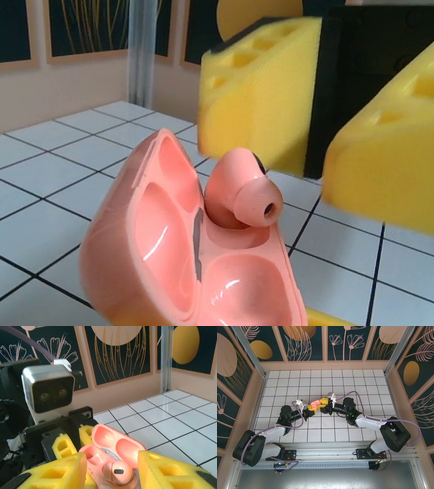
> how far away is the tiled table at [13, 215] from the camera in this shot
The distance between the lens and the tiled table at [13, 215] is 43.5 cm.
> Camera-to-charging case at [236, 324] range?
The distance from the camera to the charging case at [236, 324] is 6.7 cm.
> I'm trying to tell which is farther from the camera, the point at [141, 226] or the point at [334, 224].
Given the point at [141, 226] and the point at [334, 224], the farther one from the lens is the point at [334, 224].
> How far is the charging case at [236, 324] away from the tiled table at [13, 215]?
The charging case at [236, 324] and the tiled table at [13, 215] sit about 43.8 cm from each other.
